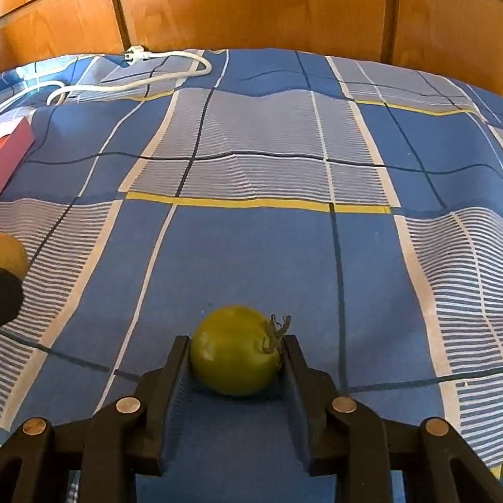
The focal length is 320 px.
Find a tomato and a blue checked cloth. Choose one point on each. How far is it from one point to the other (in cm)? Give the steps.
Tomato: at (237, 345), depth: about 10.1 cm
Blue checked cloth: at (449, 261), depth: about 14.0 cm
Offset across the image: about 11.6 cm
Depth offset = 14.0 - 10.1 = 3.9 cm
Distance = sqrt(offset across the image^2 + depth offset^2) = sqrt(11.6^2 + 3.9^2) = 12.2 cm
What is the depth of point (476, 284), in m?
0.13
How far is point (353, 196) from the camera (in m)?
0.18
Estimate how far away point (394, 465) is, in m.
0.06
